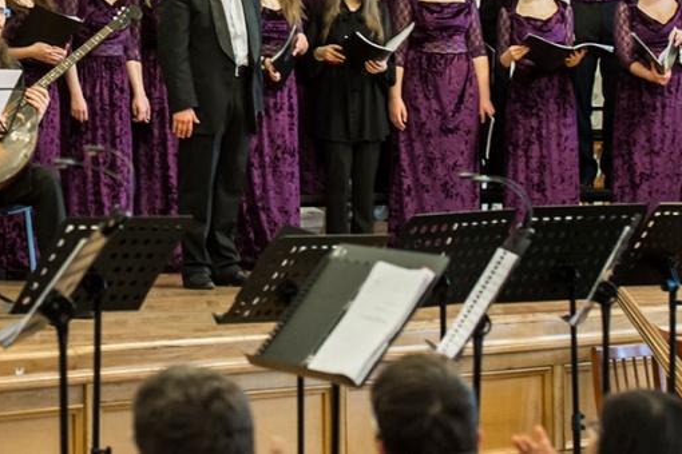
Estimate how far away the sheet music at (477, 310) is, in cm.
930.5
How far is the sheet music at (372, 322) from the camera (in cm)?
839.1
